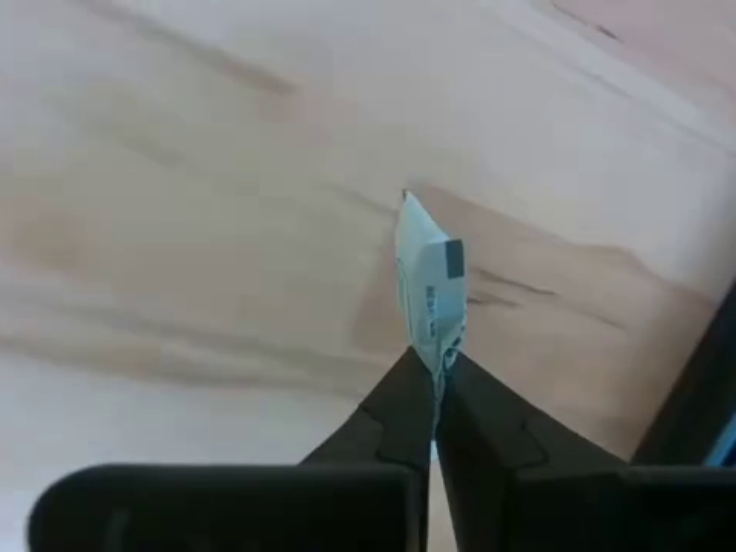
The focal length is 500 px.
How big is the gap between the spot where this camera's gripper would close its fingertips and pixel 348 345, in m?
0.03

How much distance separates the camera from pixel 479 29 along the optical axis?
0.355ft

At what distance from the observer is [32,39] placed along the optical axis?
0.303 ft

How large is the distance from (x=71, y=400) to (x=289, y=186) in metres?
0.07

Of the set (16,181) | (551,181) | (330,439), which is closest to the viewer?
(330,439)

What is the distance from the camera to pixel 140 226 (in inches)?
4.18

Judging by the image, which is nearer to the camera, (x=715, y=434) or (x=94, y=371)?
(x=94, y=371)

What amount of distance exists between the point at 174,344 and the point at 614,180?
116 mm

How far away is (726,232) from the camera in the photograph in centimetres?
14.1

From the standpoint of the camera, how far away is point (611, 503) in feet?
0.12

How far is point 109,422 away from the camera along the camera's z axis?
0.12m

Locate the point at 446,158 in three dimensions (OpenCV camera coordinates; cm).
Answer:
(1.8, -2.7, 11.6)

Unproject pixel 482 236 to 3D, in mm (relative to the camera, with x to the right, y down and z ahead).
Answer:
(29, -10, 124)

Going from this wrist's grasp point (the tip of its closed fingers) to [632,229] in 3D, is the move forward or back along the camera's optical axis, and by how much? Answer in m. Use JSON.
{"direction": "forward", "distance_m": 0.024}

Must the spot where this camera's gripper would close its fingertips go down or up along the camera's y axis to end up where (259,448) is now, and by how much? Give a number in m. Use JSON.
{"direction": "down", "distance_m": 0.026}

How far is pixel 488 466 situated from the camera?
6.6 centimetres

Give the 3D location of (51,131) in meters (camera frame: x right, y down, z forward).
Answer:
(-0.061, -0.028, 0.098)

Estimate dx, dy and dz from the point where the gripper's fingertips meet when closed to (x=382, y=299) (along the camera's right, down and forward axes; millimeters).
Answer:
(-10, -13, 15)

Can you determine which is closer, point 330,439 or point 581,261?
point 330,439

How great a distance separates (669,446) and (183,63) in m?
0.17

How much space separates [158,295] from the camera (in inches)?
4.40

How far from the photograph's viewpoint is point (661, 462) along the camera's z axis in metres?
0.16

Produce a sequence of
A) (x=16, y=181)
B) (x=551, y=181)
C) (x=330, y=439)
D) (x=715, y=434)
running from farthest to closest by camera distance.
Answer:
(x=715, y=434) → (x=551, y=181) → (x=16, y=181) → (x=330, y=439)

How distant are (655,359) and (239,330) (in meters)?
0.12

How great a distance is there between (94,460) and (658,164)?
161 mm

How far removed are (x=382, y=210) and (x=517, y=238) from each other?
0.120 feet
